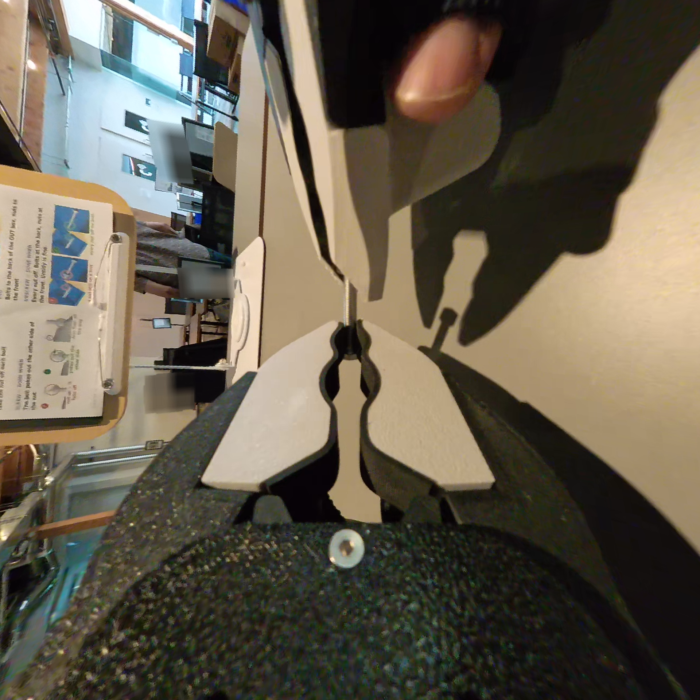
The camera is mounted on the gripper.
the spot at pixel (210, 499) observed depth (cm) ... 6.1
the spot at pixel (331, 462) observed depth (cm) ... 7.4
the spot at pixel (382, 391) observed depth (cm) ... 8.9
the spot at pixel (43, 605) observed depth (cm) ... 483.2
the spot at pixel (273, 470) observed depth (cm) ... 6.6
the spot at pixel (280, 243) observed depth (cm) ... 34.2
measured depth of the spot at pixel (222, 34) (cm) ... 192.7
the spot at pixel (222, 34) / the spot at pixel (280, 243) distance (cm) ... 262.2
